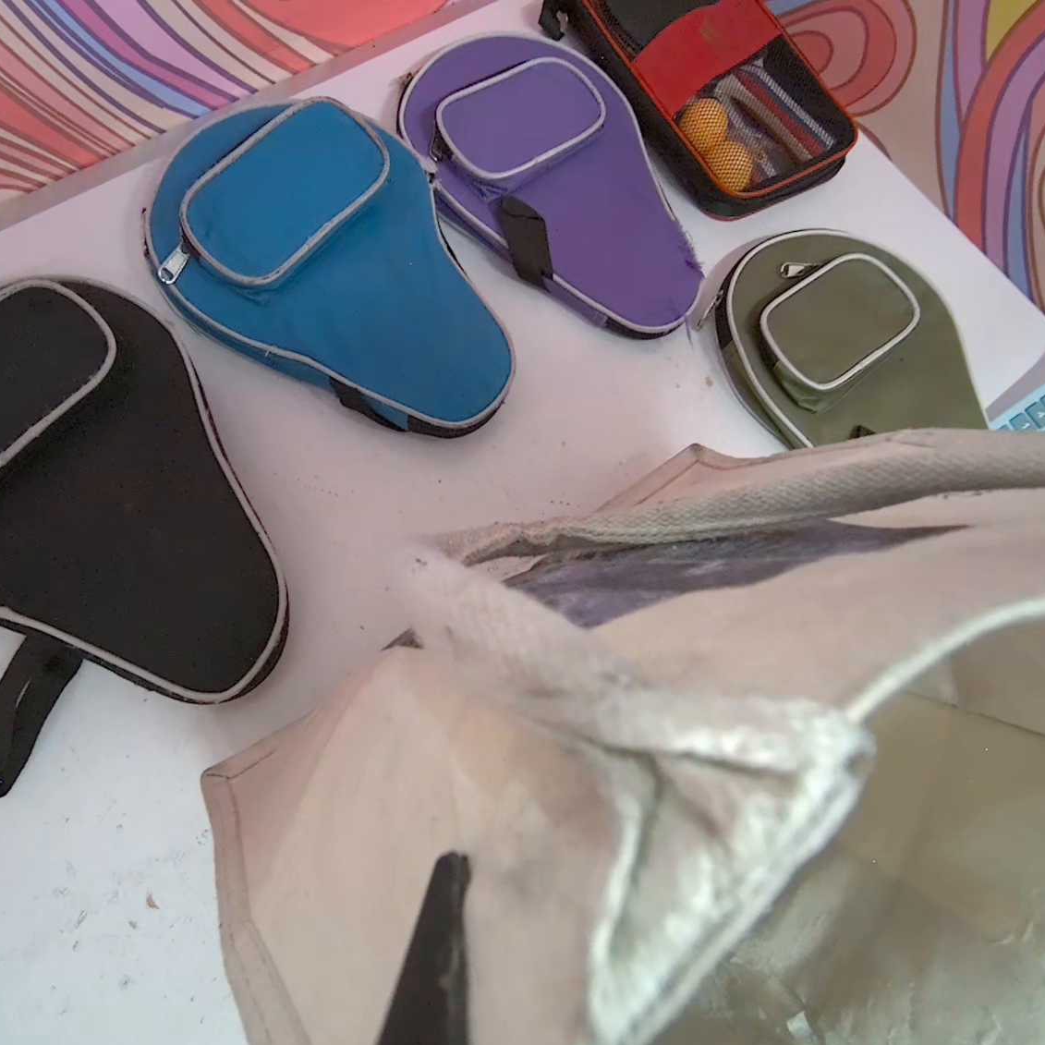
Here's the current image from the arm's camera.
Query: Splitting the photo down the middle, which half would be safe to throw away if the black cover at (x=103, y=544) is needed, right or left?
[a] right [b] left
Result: [a]
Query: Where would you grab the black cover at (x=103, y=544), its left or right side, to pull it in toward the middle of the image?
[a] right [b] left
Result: [a]
